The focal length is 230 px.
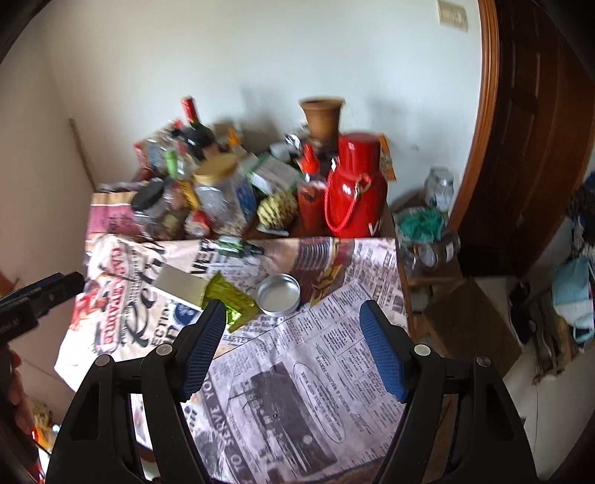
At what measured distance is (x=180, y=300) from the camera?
32.2 centimetres

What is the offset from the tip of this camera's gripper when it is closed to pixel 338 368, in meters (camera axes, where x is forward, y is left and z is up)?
(0.150, -0.065, -0.130)

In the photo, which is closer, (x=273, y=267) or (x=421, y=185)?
(x=273, y=267)

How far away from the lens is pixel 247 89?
1.709ft

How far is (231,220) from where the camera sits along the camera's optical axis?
18.63 inches

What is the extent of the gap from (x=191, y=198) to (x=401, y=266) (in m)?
0.48

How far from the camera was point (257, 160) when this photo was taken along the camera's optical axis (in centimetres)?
52.5

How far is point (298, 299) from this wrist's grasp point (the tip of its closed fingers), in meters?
0.22

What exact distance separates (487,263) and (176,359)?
178.4 cm

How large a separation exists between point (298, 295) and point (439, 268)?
1.801 ft

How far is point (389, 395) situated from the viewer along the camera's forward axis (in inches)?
9.30

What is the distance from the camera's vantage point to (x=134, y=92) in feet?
1.65

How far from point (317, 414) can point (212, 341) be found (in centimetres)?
23.6

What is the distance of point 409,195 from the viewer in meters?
0.71

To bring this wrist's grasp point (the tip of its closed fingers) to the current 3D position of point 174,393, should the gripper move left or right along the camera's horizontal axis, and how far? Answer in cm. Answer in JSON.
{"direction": "left", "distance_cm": 3.9}

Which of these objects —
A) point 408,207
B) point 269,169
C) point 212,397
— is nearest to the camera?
point 212,397

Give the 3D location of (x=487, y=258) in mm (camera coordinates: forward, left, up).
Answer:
(1161, -1372, -84)

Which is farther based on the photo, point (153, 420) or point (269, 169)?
point (269, 169)

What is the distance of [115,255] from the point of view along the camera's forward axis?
17.36 inches

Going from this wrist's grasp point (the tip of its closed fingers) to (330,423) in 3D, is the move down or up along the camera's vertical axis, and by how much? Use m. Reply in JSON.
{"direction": "down", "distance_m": 0.190}

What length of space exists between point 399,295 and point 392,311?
3.2 cm

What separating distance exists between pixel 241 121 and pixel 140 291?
53.3cm

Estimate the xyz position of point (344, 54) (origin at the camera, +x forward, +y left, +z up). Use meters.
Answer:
(0.417, -0.137, 0.483)

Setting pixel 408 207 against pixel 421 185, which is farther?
pixel 408 207

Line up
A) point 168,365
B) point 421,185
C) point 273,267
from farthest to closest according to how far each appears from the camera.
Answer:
1. point 421,185
2. point 273,267
3. point 168,365

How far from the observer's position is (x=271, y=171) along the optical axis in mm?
512

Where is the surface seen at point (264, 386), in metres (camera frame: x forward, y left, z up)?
(0.274, 0.036, -0.194)
